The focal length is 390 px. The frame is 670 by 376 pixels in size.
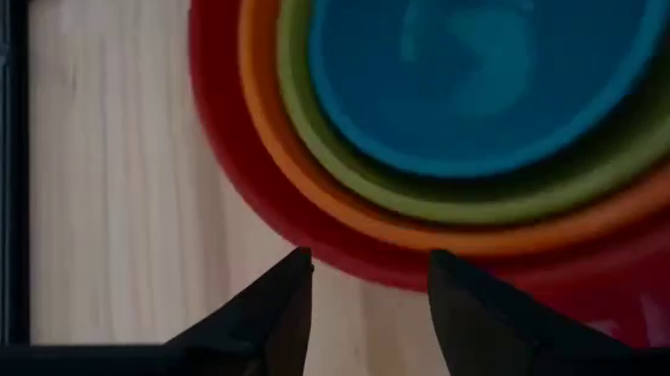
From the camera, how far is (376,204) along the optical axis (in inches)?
6.73

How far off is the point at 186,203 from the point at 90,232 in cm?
13.3

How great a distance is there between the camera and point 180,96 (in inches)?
14.10

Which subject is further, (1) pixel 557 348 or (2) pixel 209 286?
(2) pixel 209 286

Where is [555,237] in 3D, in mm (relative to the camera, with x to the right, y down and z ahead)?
(76, 17, 132)

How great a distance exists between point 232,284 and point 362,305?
11.1 cm

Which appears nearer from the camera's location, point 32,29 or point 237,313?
point 237,313

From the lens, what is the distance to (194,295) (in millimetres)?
327

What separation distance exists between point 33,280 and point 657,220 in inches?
21.32

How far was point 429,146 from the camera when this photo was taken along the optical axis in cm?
18.2

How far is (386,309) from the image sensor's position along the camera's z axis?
25.3cm

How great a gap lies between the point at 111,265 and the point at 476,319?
0.391m

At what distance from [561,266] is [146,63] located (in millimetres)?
391

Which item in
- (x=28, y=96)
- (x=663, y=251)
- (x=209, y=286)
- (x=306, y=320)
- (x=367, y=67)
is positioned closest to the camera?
(x=306, y=320)

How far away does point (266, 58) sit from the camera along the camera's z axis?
20.7cm

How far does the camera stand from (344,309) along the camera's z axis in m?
0.267

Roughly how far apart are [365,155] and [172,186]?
22.9 centimetres

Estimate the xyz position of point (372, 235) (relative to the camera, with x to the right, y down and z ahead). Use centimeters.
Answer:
(1.5, 2.0, 16.3)

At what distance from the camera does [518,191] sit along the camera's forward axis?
14.9 centimetres

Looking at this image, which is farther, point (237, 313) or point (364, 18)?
point (364, 18)

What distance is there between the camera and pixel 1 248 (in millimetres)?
427

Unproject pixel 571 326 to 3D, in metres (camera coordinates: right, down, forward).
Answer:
(0.039, 0.023, 0.063)

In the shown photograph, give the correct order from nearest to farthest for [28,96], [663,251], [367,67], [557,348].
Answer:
[557,348]
[663,251]
[367,67]
[28,96]
